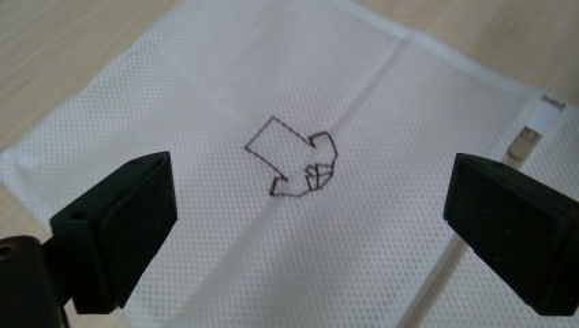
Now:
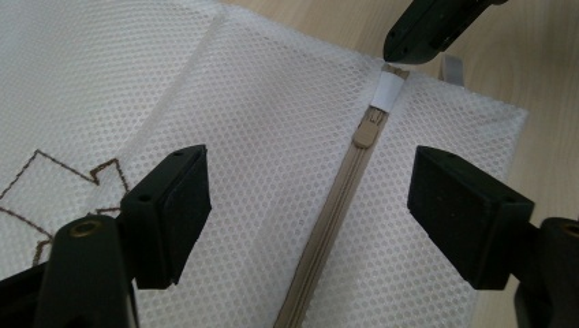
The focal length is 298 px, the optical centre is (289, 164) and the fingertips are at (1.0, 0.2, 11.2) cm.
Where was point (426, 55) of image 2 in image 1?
out of view
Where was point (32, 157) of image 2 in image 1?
[269, 120]
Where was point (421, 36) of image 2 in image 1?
out of view
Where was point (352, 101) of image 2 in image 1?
[510, 121]
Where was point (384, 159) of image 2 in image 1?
[533, 170]
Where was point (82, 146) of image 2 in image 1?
[303, 119]
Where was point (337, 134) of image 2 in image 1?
[496, 144]
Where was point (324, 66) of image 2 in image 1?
[489, 89]
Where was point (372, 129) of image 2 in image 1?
[525, 145]
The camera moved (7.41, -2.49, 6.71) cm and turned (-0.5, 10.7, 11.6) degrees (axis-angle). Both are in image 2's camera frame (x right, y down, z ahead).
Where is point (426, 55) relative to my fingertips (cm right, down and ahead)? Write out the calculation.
Match in image 1: out of view, so can't triangulate
Estimated depth ≈ 13.9 cm
Right of the camera = (x − centre x) × depth / focal length = (426 − 289) × 13.9 / 298 = 6.4 cm
Down from the camera = (y − centre y) × depth / focal length = (55 − 164) × 13.9 / 298 = -5.1 cm
From the fingertips = (right, down, depth) − fingertips = (6.4, -5.1, 13.9) − (1.0, 0.2, 11.2) = (5.4, -5.3, 2.7) cm
Would closing now pinch that exact spot? no
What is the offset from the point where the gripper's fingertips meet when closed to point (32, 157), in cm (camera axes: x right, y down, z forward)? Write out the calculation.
Match in image 1: (269, 120)
Lens distortion: small
Corrected for the turn = (269, 120) rotated by (0.5, -10.7, -11.6) degrees = (203, 127)
Parallax in x = 203 − 32 = 171 px
Pixels from centre = 203 − 289 = -86 px
Depth = (focal length × move right − pixels from centre × move ahead) / parallax = (298 × 7.41 − (-86) × 6.71) / 171 = (2208.18 − (-577.06)) / 171 = 2785.24 / 171 = 16.3 cm
Right of the camera ≈ -14.3 cm
Down from the camera ≈ -0.4 cm
From the fingertips = (right, down, depth) − fingertips = (-14.3, -0.4, 16.3) − (1.0, 0.2, 11.2) = (-15.3, -0.6, 5.1) cm
Would closing now pinch that exact spot? no
